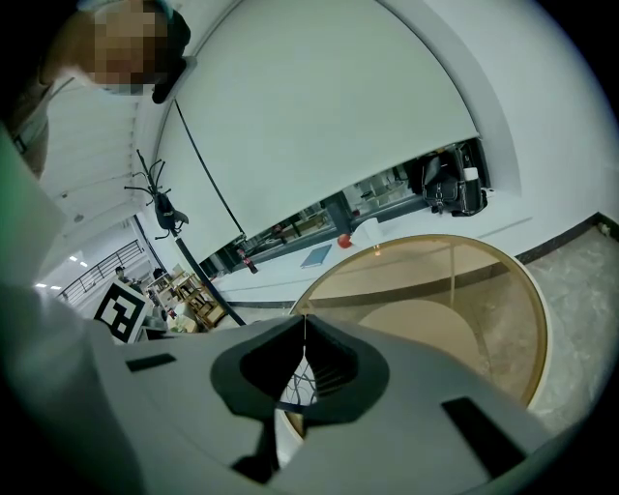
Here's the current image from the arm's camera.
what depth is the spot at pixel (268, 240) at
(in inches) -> 85.9 inches
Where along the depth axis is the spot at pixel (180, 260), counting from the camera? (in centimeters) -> 207.1 centimeters
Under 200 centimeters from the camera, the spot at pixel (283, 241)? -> yes
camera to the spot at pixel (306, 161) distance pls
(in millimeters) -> 756 millimeters
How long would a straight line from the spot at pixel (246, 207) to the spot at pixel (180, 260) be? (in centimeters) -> 205.1 centimeters
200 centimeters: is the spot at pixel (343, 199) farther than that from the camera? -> no
